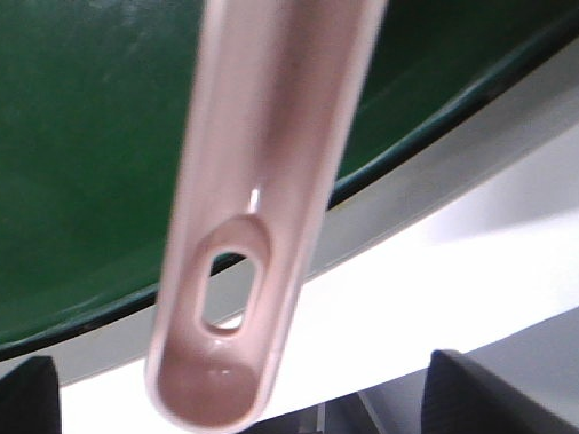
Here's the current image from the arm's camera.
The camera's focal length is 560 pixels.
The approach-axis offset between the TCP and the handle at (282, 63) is 0.015 meters.
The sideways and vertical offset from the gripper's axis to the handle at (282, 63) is 0.008 meters to the right and 0.066 meters up.
